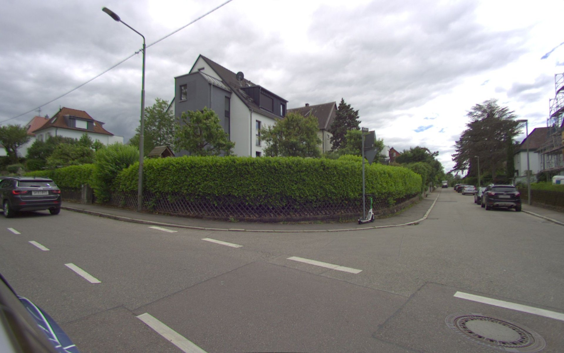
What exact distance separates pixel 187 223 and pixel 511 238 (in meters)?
10.6

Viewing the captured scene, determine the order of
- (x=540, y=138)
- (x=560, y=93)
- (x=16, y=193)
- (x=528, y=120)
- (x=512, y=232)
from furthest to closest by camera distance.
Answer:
(x=540, y=138) > (x=560, y=93) > (x=528, y=120) > (x=16, y=193) > (x=512, y=232)

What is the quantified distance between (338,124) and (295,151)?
973 inches

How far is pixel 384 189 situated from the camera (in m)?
14.3

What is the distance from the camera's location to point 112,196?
15.4 meters

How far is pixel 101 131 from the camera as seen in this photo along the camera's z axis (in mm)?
53469

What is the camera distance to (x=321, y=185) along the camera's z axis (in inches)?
468

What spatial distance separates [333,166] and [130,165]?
33.9 ft

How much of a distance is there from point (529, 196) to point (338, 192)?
20498mm

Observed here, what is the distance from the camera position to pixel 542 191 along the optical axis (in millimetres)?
19982

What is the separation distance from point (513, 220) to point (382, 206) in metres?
6.37

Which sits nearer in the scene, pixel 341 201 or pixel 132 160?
pixel 341 201

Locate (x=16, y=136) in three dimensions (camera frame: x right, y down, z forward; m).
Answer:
(-42.31, -6.06, 47.58)

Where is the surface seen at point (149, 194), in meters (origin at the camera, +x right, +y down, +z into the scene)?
(-5.79, 0.82, 13.19)

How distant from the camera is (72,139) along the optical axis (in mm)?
45118

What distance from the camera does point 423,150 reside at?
64.5 m

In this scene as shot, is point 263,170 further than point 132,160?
No

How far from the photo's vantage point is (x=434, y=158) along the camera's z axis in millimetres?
62037

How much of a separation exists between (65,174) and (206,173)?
47.5 ft

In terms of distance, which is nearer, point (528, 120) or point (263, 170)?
point (263, 170)

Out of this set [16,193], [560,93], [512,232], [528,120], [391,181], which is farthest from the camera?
[560,93]

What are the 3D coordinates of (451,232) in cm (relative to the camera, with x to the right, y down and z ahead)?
(615, 196, 1039)

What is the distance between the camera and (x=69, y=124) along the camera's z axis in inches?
1919
